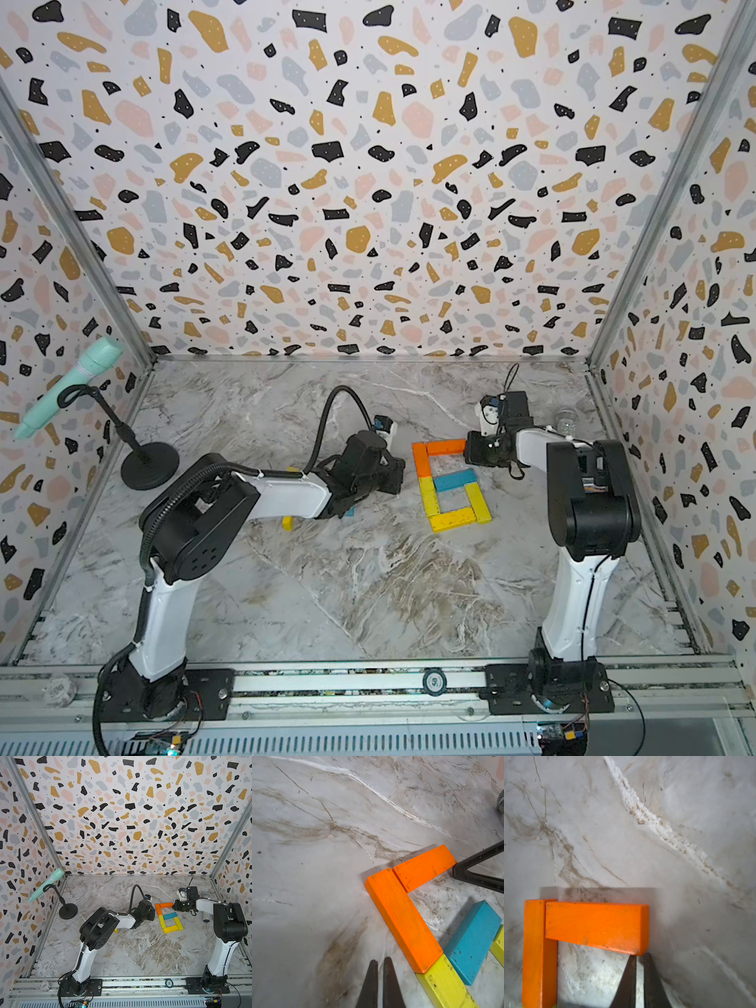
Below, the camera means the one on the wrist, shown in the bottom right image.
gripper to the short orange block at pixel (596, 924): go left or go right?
Left
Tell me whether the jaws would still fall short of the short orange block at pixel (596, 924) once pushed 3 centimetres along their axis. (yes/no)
No
